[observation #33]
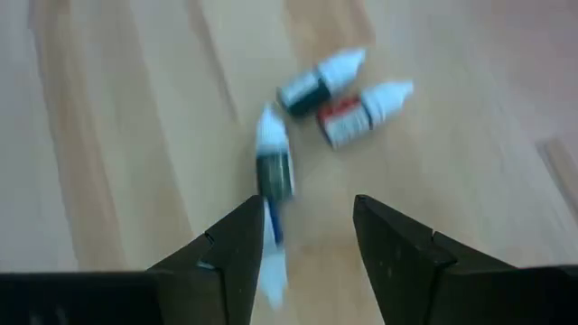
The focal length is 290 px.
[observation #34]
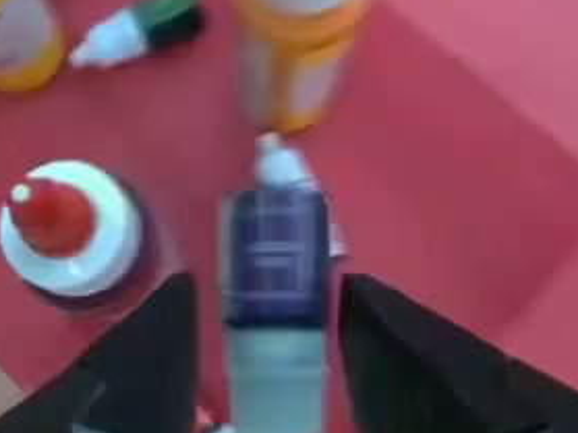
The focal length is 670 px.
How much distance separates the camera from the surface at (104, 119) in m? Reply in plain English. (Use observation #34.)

The distance from the camera to the surface at (104, 119) is 0.240 metres.

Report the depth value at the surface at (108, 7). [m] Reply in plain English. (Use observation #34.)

The depth at the surface at (108, 7) is 0.248 metres.

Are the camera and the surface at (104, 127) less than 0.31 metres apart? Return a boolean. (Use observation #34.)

true

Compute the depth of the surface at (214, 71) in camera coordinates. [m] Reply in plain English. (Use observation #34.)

The distance between the lens and the surface at (214, 71) is 0.246 metres.

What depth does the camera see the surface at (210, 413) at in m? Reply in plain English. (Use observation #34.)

The z-distance from the camera to the surface at (210, 413) is 0.218 metres.

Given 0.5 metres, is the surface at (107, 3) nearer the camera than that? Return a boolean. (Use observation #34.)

true

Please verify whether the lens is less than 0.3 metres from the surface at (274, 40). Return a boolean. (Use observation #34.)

true

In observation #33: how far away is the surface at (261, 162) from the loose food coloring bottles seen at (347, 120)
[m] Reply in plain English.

Going straight from the loose food coloring bottles seen at (347, 120) to the surface at (261, 162) covers 0.046 metres.

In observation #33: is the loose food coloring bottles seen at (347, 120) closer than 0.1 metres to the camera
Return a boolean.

false

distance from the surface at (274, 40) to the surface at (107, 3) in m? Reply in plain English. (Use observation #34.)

The distance of the surface at (274, 40) from the surface at (107, 3) is about 0.107 metres.

